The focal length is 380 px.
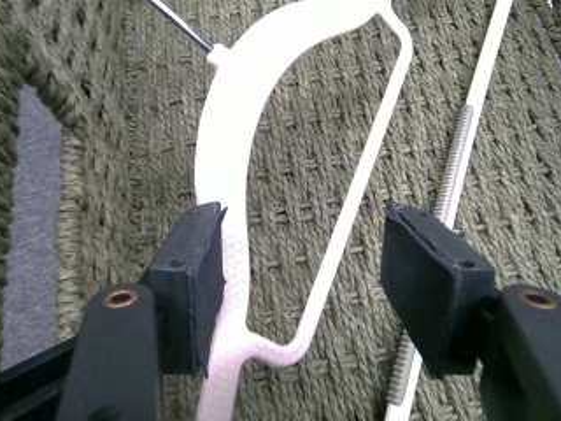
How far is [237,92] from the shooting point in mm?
120

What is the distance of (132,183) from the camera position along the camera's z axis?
0.613ft

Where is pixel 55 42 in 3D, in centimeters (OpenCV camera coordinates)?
(-6.7, -5.0, 10.9)

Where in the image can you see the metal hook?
[181, 23]

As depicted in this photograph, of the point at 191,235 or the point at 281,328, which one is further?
the point at 281,328

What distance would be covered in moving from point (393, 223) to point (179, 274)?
5.5 centimetres

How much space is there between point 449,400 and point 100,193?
0.539ft

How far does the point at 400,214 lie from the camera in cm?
9.7

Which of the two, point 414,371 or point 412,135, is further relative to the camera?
point 412,135

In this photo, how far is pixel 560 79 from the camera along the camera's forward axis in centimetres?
22.1

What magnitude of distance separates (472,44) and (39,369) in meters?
0.256

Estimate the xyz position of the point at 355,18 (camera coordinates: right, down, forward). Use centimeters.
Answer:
(2.8, -7.3, 14.5)

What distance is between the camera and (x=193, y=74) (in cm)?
21.2

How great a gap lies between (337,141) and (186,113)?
8.2 cm

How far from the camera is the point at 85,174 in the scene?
0.122 metres

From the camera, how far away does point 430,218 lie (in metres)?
0.095

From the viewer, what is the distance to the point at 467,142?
0.200m
